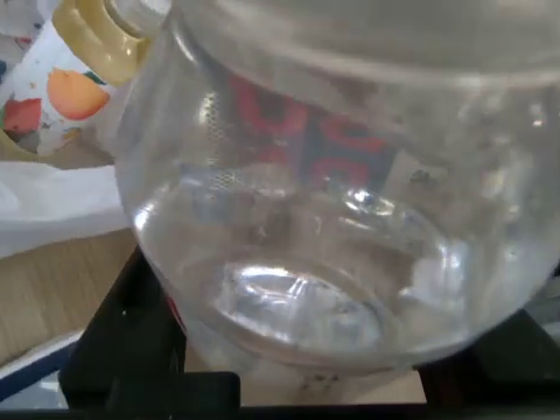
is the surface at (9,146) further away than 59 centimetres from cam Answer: No.
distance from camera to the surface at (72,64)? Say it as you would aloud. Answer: Twenty-four centimetres.
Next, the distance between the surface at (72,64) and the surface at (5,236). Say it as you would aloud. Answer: Thirteen centimetres.
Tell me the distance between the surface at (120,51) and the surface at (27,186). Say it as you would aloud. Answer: Eleven centimetres.
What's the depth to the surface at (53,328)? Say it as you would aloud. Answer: Twenty-six centimetres.
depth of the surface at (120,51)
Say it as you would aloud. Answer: Twenty-five centimetres.
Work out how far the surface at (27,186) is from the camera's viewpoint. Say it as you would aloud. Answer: Twenty-five centimetres.
